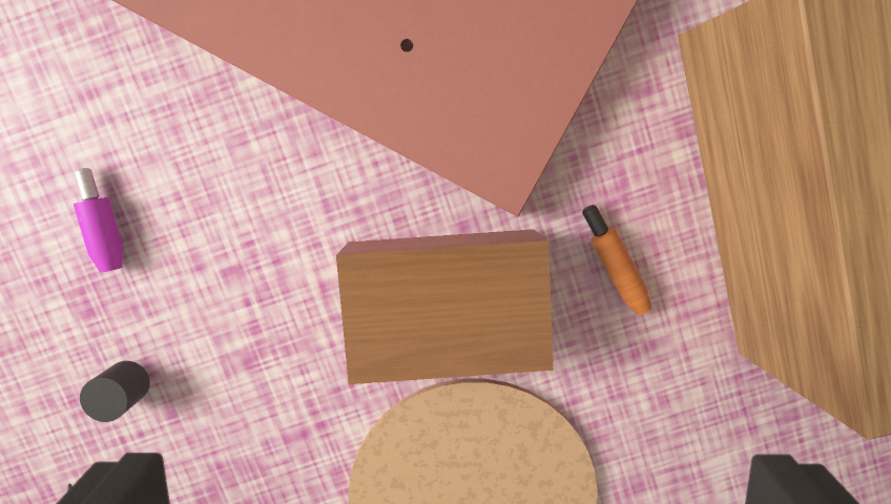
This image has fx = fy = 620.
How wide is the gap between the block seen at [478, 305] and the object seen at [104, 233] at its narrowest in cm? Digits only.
7.9

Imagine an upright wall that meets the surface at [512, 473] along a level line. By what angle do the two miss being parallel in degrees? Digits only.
90

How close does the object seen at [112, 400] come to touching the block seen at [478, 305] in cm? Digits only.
7.8

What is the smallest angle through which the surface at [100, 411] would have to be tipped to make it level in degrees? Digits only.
0

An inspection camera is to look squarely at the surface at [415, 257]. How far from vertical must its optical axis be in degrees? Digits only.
0

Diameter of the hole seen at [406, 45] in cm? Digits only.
0.4

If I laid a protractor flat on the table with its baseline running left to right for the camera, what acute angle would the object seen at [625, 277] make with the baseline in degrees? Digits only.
60

